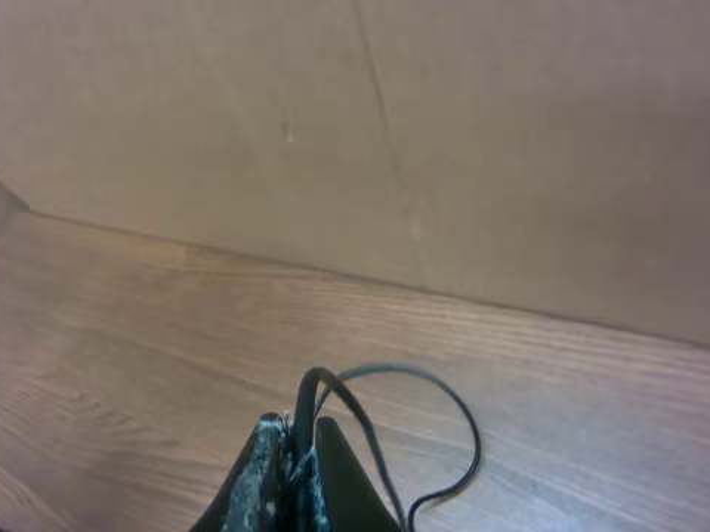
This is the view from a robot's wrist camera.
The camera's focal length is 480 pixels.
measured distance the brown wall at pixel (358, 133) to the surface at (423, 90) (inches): 3
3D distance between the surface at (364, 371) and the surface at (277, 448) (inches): 18
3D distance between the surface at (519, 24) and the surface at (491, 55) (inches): 1
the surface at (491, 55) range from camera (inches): 12
